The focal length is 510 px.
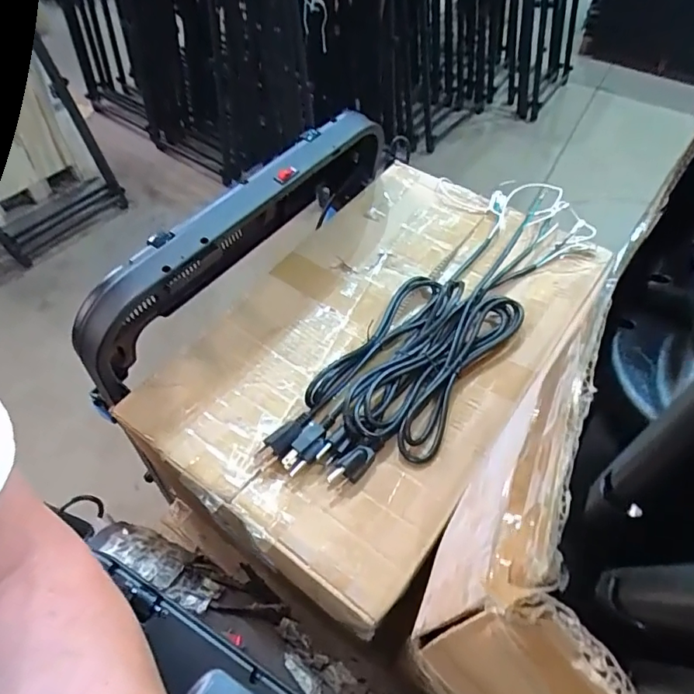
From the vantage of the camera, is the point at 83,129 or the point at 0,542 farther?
the point at 83,129

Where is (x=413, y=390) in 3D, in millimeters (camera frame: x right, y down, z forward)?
(72, 47, 551)

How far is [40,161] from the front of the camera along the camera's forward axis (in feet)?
6.703

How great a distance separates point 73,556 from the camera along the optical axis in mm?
338

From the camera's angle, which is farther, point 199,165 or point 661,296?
point 199,165

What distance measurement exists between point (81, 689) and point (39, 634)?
40 mm

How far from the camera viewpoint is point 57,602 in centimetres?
31.1

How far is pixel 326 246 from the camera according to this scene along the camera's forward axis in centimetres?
68.3

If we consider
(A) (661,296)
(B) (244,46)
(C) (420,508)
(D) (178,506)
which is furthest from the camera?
(B) (244,46)

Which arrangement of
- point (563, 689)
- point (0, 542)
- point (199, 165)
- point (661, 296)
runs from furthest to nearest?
1. point (199, 165)
2. point (0, 542)
3. point (661, 296)
4. point (563, 689)

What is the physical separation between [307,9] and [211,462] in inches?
73.29

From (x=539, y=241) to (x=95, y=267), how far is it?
6.004ft

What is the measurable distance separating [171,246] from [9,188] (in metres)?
1.988

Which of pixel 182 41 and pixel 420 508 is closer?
pixel 420 508

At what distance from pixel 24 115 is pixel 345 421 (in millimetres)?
2066

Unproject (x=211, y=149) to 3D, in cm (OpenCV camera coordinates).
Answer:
(-61.6, -89.9, 232.0)

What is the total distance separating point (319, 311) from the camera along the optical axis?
618 millimetres

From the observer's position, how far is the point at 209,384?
55.4 centimetres

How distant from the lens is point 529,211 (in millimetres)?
699

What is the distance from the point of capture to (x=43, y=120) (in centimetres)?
197.6

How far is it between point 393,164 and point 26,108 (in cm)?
178.6

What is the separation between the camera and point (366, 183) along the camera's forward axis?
76.5 centimetres

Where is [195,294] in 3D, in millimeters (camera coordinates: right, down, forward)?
(-183, -63, 614)
